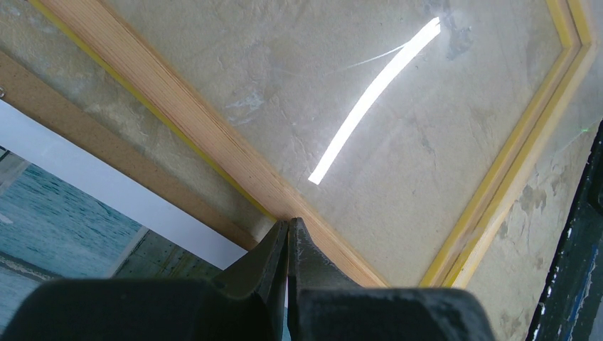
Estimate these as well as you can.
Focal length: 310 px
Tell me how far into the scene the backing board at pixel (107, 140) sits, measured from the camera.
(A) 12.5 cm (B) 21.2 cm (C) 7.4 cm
A

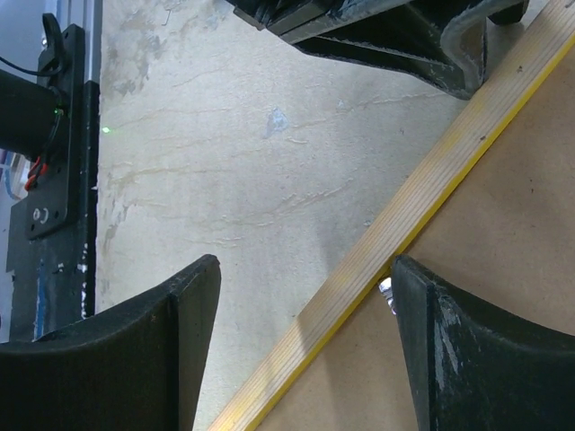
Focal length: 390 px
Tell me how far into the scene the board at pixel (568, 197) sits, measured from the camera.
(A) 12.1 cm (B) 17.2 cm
A

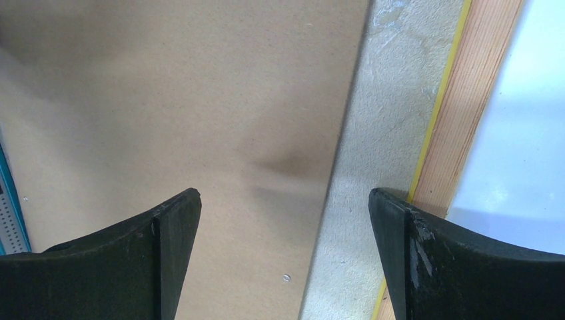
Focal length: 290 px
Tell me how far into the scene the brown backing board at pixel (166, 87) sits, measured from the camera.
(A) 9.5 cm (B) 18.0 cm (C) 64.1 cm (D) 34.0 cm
B

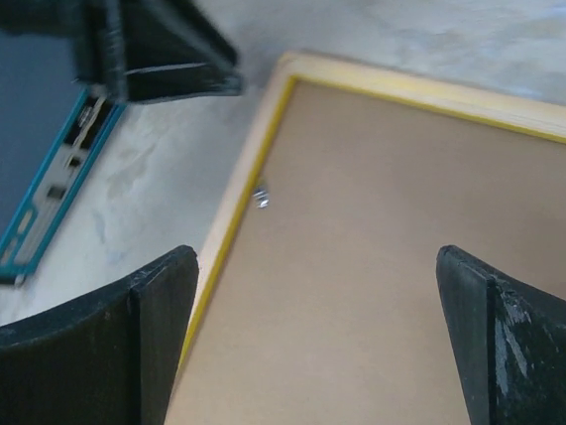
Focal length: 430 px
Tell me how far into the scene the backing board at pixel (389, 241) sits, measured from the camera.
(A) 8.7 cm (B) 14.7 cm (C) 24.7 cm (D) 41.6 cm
C

